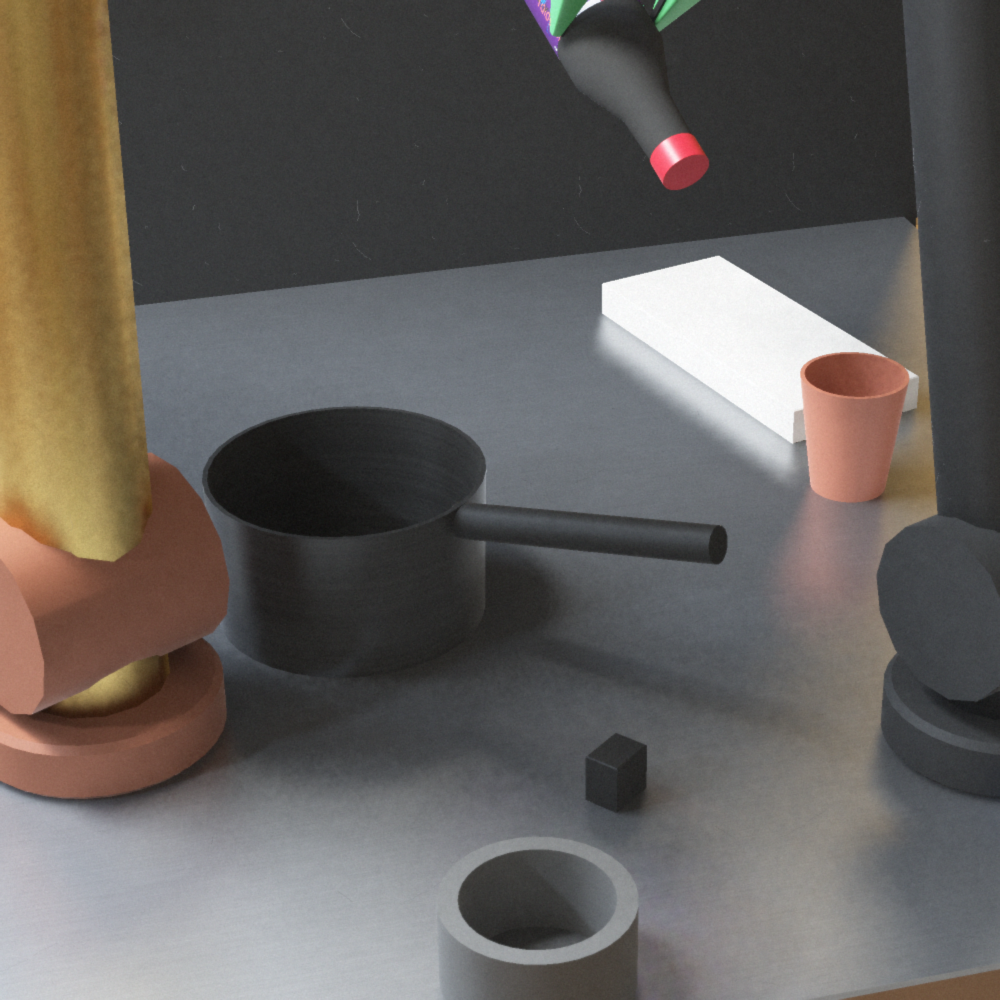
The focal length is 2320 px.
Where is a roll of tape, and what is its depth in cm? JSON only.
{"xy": [537, 899], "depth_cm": 115.0}
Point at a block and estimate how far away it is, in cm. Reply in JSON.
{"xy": [616, 772], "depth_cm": 122.6}
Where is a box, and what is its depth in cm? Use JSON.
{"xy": [733, 336], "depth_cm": 170.7}
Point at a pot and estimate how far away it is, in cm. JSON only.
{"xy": [390, 574], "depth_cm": 133.1}
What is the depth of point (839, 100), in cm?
191.0
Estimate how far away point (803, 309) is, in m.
1.747
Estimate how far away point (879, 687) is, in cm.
134.1
